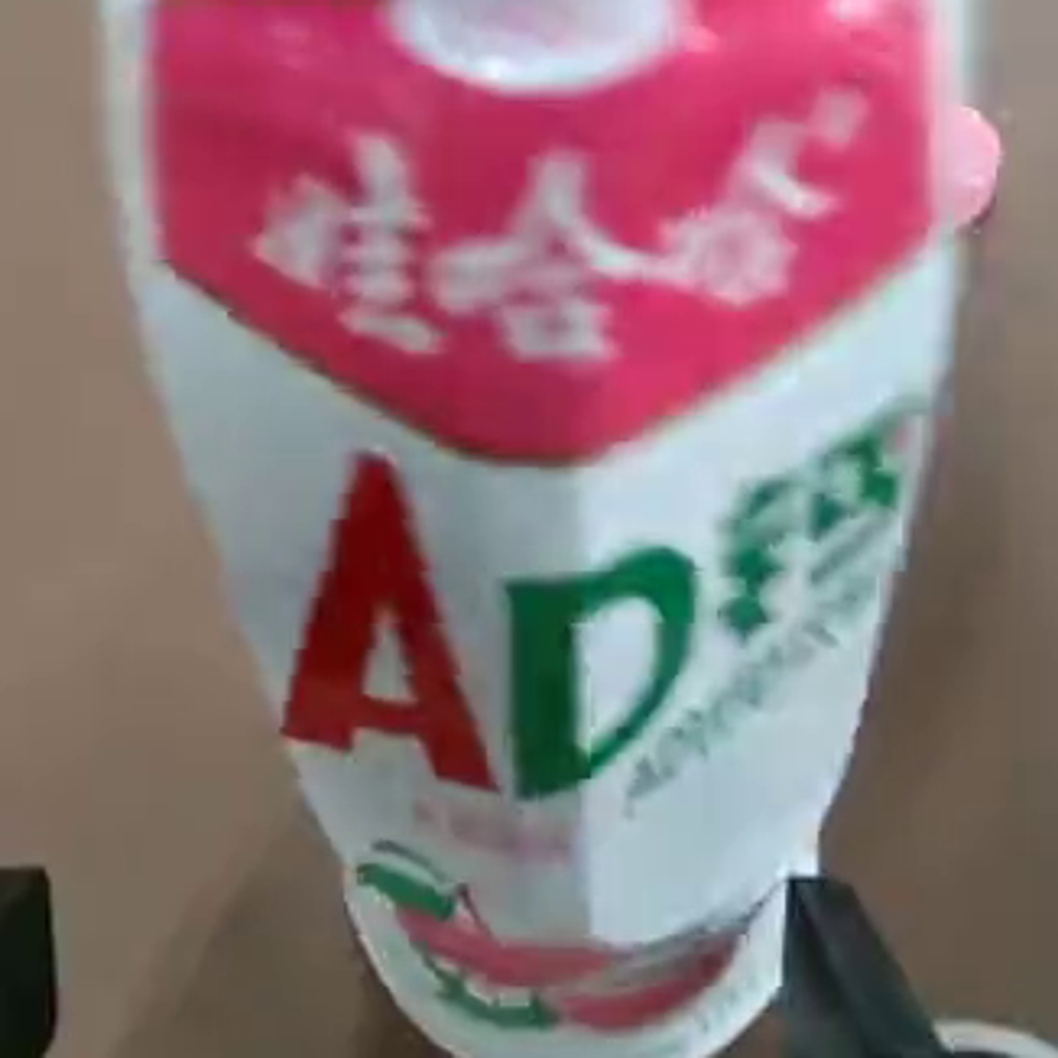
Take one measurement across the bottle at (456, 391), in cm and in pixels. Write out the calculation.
Real size ≈ 5.9 cm
Edges: (160, 391), (939, 391)
Apparent size = 939 − 160 = 779 px
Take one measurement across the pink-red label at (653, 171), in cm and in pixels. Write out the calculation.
Real size ≈ 5.1 cm
Edges: (156, 184), (928, 165)
Apparent size = √((928 − 156)² + (184 − 165)²) = 772 px
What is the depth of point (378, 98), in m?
0.073
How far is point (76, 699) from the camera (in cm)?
21.8
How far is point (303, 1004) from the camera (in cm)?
18.3
